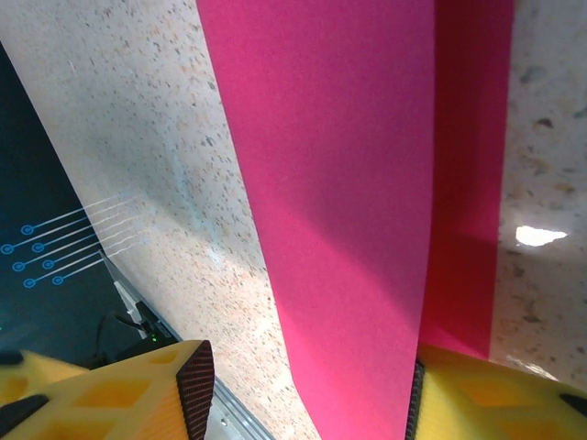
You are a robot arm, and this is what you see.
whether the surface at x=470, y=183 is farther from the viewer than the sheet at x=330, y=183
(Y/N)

N.

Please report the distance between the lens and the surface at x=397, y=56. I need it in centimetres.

Roughly 7.1cm from the viewpoint.

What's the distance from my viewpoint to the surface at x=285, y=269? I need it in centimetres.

Its depth is about 14.7cm.

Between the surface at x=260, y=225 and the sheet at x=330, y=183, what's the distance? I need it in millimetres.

54mm

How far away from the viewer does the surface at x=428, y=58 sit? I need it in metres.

Its depth is about 0.067m.

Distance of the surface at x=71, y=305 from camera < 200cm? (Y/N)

Y.

